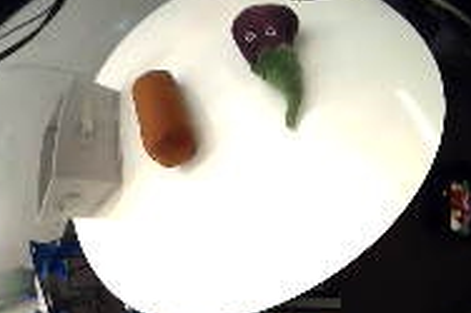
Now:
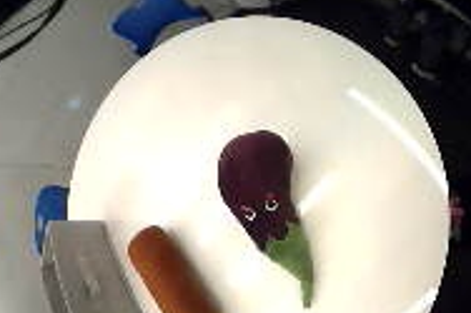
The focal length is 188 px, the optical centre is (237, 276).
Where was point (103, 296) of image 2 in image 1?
[94, 136]
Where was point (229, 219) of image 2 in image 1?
[235, 63]
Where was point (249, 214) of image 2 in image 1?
[249, 36]
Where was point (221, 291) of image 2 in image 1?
[207, 121]
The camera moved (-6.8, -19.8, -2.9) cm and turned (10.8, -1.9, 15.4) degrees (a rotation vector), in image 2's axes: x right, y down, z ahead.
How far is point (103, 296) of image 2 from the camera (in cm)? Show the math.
In image 1: (94, 136)
Lens distortion: too large to triangulate
Depth ≈ 36.5 cm
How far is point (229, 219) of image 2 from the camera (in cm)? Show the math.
In image 1: (235, 63)
Lens distortion: too large to triangulate
Depth ≈ 28.0 cm
